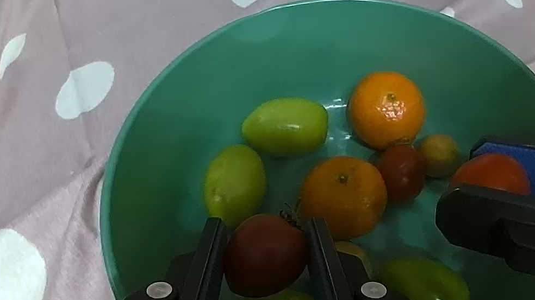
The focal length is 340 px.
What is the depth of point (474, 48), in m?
0.15
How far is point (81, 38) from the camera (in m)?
0.32
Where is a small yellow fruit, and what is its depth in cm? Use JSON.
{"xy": [440, 150], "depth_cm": 17.3}
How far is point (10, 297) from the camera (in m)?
0.16
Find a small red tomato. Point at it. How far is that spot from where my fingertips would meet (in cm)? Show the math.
Where the fingertips would meet: pixel (267, 228), depth ≈ 13.1 cm
Small red tomato: pixel (265, 253), depth ≈ 10.3 cm
Forward = object depth - fingertip depth = 10.3 - 13.1 = -2.8 cm
Right of the fingertips ≈ 0.0 cm
Down from the fingertips ≈ 0.1 cm
Total distance = √(forward² + right² + down²) = √((-2.8)² + 0.0² + 0.1²) = 2.8 cm
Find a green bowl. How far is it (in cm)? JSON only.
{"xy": [313, 50], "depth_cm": 19.3}
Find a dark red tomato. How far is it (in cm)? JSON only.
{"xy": [492, 170], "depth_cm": 8.2}
